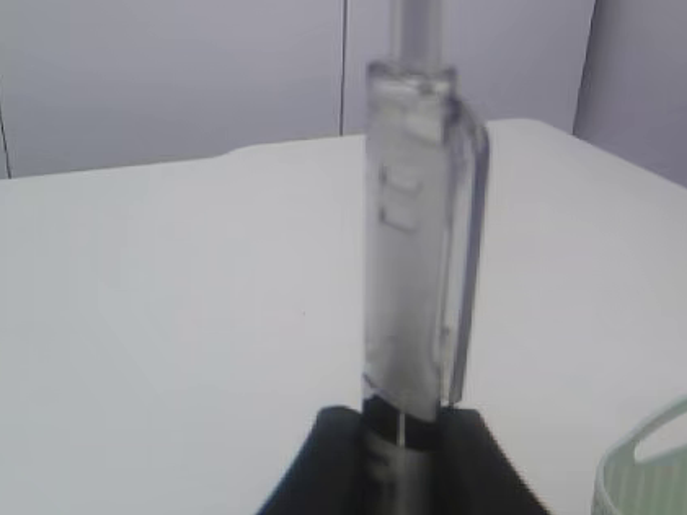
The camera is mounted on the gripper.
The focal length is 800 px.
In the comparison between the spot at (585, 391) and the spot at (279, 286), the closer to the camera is the spot at (585, 391).
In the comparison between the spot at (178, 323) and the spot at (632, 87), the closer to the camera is the spot at (178, 323).
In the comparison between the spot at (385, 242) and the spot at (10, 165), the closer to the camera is the spot at (385, 242).
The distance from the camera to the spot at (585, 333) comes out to 57.1 cm.
